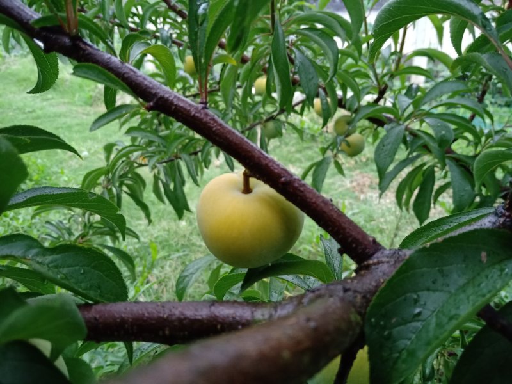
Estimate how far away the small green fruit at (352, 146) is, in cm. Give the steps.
Opposite edges: (362, 135), (344, 153)
Physical size ≈ 3.1 cm
Size in pixels = sqrt((362 - 344)^2 + (153 - 135)^2) = 25 px
Focal length ≈ 390 px
Distance from the camera = focal length * physical size / size in pixels = 390 * 3.1 / 25 = 48.4 cm
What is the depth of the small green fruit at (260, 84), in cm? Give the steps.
Opposite edges: (260, 76), (259, 95)
Physical size ≈ 2.6 cm
Size in pixels = sqrt((260 - 259)^2 + (95 - 76)^2) = 19 px
Distance from the camera = focal length * physical size / size in pixels = 390 * 2.6 / 19 = 53.4 cm
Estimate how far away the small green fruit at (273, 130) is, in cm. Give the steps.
Opposite edges: (261, 129), (282, 129)
Physical size ≈ 2.5 cm
Size in pixels = 282 - 261 = 21 px
Distance from the camera = focal length * physical size / size in pixels = 390 * 2.5 / 21 = 46.4 cm
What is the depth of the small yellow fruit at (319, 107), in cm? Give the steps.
Opposite edges: (319, 97), (319, 116)
Physical size ≈ 2.7 cm
Size in pixels = 116 - 97 = 19 px
Distance from the camera = focal length * physical size / size in pixels = 390 * 2.7 / 19 = 55.4 cm
